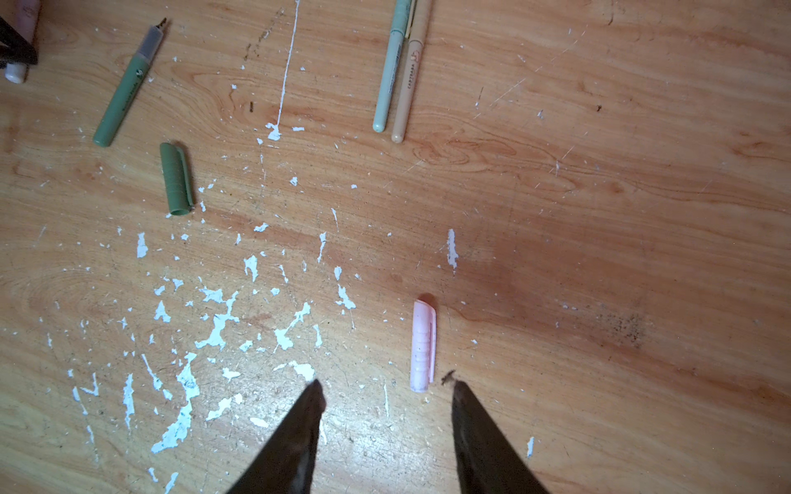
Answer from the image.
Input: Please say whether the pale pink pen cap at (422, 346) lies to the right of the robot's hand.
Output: Yes.
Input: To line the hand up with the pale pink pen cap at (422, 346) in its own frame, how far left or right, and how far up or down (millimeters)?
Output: Aligning the claw with the pale pink pen cap at (422, 346) in the gripper's own frame takes 27 millimeters to the right and 66 millimeters down.
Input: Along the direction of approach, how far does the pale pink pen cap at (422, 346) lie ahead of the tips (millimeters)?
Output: Roughly 82 millimeters ahead of the tips.
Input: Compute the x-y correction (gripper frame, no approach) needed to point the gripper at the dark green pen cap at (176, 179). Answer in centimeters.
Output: It's 16.9 centimeters to the left and 2.6 centimeters up.
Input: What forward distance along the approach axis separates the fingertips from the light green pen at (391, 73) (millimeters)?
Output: Still 200 millimeters.
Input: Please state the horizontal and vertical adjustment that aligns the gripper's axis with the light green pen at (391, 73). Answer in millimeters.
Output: The sideways and vertical offset from the gripper's axis to the light green pen at (391, 73) is 7 millimeters to the right and 99 millimeters up.
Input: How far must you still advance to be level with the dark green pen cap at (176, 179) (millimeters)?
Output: Around 163 millimeters forward.
